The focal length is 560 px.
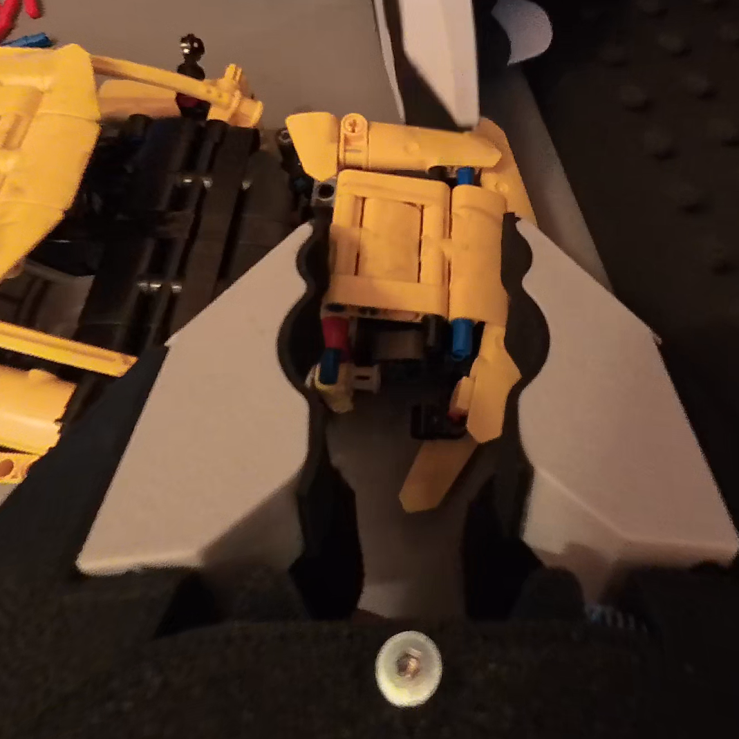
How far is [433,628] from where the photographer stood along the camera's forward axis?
5.7 centimetres

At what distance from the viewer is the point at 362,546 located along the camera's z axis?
6.18 inches

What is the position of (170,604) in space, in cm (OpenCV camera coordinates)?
(-2.0, 2.3, 6.5)

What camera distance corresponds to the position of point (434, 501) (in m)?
0.15

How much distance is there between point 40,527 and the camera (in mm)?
73

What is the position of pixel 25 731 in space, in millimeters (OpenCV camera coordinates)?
(-29, 30, 58)

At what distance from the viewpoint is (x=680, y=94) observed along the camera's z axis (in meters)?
0.17

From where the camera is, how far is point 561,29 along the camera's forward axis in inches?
7.31

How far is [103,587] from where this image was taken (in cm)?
6.7

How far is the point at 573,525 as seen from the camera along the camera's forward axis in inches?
2.71

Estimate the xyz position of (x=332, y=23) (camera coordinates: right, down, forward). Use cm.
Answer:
(-1.5, -15.0, 22.0)

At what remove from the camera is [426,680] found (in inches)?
2.23
